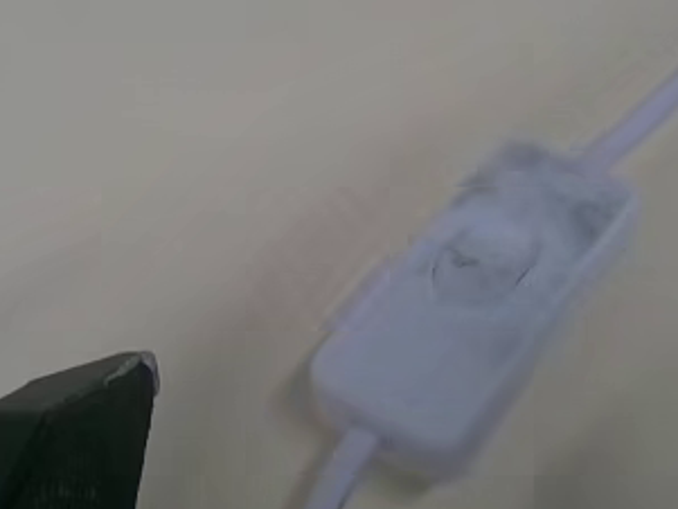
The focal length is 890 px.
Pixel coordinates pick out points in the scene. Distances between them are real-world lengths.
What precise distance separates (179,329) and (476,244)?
1.89 inches

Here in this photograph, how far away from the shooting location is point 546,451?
5.18 inches

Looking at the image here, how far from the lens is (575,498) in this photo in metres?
0.128

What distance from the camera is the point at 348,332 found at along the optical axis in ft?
0.426

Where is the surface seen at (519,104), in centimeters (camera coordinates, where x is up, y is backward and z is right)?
(2.9, -17.1, 3.5)

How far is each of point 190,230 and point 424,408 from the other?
0.051 meters

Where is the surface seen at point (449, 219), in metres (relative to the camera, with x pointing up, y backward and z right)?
(0.006, -0.142, 0.018)

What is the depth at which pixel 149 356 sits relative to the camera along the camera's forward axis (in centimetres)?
10.1

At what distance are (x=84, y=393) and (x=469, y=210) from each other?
0.250 ft

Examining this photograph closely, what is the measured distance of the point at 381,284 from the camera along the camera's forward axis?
0.134 m

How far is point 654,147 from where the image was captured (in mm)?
168

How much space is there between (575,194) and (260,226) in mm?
52

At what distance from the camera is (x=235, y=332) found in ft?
0.459

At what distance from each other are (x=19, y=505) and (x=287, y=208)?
0.091 m

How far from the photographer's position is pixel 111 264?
145 mm

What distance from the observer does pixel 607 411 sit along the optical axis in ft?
0.441

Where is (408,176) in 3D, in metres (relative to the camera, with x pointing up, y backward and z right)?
(0.014, -0.158, 0.012)

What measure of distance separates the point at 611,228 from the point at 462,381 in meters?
0.037
